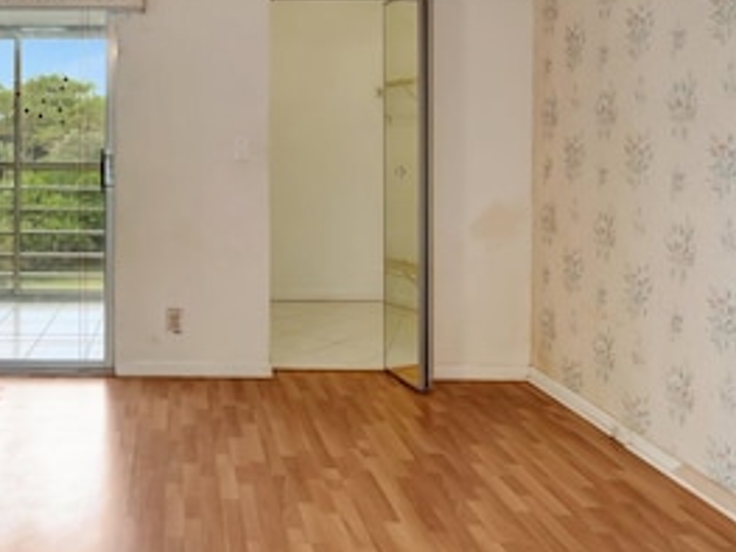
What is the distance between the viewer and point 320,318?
19.2 ft

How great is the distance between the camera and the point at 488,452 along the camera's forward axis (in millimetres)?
3552

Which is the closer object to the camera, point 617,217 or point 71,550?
point 71,550

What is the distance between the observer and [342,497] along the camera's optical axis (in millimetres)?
2974

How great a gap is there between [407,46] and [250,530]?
2.64 metres

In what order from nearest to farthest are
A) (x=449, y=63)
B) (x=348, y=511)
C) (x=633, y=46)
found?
(x=348, y=511)
(x=633, y=46)
(x=449, y=63)

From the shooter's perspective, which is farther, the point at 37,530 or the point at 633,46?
the point at 633,46

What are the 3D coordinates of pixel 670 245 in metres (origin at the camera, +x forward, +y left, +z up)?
(3.39, -1.10, 0.15)

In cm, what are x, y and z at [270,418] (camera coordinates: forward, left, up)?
(369, 48, -64)

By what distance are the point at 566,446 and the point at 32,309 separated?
2.67 metres

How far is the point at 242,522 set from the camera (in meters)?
2.70

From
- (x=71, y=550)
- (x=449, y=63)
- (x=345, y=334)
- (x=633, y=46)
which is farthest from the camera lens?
(x=345, y=334)

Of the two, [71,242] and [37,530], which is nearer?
[37,530]

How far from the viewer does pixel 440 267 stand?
4.43m

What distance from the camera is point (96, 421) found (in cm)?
345

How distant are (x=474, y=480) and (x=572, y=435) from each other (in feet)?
2.45

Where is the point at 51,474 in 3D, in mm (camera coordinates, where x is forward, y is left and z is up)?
(2886, 1214, -764)

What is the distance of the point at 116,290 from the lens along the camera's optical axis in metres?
4.05

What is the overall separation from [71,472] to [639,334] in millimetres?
2376

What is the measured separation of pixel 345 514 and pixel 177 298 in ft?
5.61

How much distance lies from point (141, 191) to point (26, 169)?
2.13ft

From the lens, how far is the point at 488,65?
4.34m

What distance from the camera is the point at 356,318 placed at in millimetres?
5904
